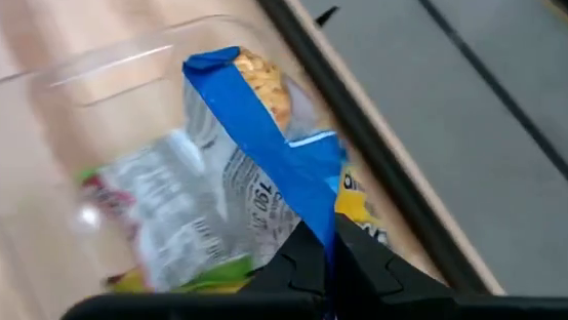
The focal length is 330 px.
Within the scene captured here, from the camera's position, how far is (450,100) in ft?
4.875

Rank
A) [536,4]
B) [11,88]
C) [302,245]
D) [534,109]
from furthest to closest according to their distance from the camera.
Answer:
[536,4], [534,109], [11,88], [302,245]

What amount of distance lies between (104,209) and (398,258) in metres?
0.238

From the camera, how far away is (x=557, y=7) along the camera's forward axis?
1929mm

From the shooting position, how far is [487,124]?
4.831 feet

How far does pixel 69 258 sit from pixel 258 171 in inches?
8.03

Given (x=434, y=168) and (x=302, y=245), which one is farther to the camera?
(x=434, y=168)

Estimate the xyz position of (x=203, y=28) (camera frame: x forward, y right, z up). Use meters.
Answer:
(0.333, -0.079, 0.130)

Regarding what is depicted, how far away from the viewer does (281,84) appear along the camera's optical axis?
124mm

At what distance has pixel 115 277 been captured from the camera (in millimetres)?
232

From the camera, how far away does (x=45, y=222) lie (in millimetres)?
239

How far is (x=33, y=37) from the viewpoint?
0.294 meters

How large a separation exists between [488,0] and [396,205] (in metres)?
2.083

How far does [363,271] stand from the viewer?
6.6cm

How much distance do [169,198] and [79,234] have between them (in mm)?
100

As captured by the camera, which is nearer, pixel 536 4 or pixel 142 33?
pixel 142 33

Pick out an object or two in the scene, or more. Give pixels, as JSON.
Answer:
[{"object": "clear snack bag", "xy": [226, 200]}]

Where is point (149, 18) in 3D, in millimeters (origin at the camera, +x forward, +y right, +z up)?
(325, -128, 135)
